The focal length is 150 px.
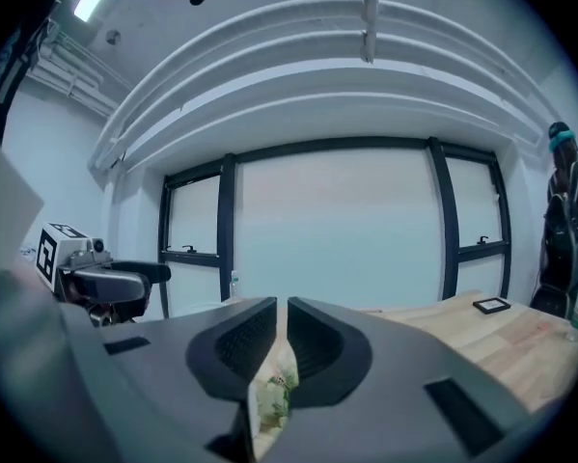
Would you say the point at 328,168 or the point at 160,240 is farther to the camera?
the point at 160,240

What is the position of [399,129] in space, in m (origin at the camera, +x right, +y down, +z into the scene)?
(0.784, -0.709, 0.756)

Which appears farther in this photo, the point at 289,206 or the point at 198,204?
the point at 198,204

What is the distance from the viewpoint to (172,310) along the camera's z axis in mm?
1255

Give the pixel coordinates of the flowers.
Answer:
[273, 397]

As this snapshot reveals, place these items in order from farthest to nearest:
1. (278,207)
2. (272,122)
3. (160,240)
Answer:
(160,240)
(278,207)
(272,122)

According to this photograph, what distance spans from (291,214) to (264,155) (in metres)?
0.546

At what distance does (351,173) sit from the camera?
972mm

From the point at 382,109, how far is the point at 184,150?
58.73 inches

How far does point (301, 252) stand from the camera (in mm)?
1021

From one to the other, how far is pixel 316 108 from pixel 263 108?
356 millimetres

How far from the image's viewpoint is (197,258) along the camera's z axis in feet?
3.800

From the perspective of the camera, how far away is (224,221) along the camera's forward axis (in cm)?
107.6

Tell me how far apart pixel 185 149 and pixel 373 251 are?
5.468 feet

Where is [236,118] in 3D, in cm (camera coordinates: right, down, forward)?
(-36.3, -80.2, 83.0)

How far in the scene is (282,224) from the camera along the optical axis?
1065mm

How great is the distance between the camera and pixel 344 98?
0.661 m

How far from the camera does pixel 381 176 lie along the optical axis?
92.1 cm
